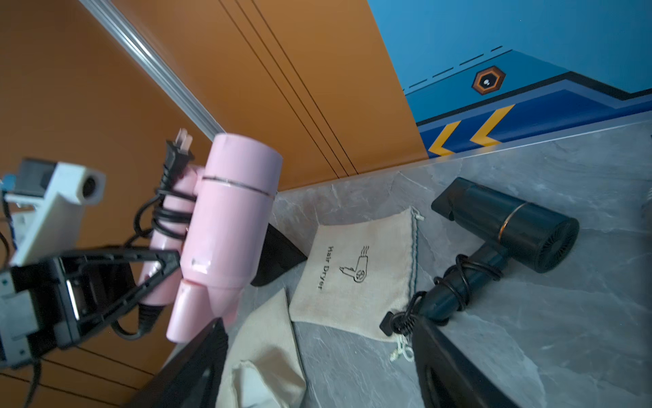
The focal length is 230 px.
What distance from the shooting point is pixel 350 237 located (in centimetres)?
49.0

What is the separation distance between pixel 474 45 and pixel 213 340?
49.9 cm

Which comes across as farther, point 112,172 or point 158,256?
point 112,172

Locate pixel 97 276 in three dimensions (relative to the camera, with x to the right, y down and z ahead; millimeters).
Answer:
(-179, 58, 185)

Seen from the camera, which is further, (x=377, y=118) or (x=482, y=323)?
(x=377, y=118)

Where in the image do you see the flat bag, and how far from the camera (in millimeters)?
(352, 269), 439 millimeters

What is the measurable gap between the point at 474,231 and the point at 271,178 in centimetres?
29.0

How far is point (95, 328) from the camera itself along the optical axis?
173 mm

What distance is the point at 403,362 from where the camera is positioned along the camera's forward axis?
11.63 inches

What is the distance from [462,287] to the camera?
27.5 cm

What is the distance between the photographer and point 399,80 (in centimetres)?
45.5

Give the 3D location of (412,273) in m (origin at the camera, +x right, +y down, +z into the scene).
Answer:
(0.147, 0.109, 0.359)

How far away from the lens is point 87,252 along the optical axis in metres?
0.179

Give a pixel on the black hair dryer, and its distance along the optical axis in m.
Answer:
(512,229), 0.266 m

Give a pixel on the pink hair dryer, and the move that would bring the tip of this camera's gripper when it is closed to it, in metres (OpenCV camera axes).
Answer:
(229,212), offset (-0.072, -0.040, 0.089)

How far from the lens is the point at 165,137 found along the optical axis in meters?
0.704

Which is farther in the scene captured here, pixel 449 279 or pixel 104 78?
pixel 104 78

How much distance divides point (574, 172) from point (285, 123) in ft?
1.956

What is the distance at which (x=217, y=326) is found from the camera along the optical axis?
8.8cm

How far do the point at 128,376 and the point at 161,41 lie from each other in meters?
0.838
